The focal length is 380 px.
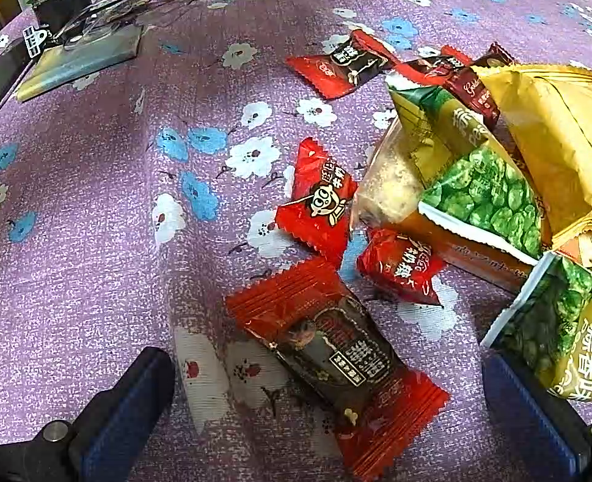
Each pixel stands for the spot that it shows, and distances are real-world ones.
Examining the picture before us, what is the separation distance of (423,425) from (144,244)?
4.67 inches

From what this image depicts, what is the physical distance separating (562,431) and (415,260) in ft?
0.215

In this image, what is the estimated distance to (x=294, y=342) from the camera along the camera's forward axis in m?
0.101

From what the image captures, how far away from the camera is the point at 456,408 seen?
0.099 metres

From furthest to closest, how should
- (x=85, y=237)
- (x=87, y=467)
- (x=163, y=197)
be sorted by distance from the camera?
1. (x=85, y=237)
2. (x=163, y=197)
3. (x=87, y=467)

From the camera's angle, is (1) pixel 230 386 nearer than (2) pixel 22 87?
Yes

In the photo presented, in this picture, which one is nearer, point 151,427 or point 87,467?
point 87,467

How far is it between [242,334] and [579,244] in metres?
0.120

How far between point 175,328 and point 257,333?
0.076 ft

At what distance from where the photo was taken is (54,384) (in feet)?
0.363

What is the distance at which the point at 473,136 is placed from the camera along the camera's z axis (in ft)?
0.302

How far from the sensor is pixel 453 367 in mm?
107

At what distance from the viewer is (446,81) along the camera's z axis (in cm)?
16.9

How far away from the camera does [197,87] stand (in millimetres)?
194

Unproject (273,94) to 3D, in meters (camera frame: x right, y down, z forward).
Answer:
(-0.012, -0.075, 0.182)

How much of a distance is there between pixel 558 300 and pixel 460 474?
58 mm

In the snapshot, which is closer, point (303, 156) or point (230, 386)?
point (230, 386)

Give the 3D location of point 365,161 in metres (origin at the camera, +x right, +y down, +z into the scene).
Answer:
(0.030, -0.034, 0.157)

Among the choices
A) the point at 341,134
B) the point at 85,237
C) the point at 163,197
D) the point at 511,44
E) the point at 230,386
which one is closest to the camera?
the point at 230,386

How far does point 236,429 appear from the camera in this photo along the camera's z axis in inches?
3.20

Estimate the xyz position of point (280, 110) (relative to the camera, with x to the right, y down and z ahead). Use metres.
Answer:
(-0.008, -0.063, 0.173)

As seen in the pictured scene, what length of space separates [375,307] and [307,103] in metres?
0.108

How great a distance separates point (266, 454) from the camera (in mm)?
93
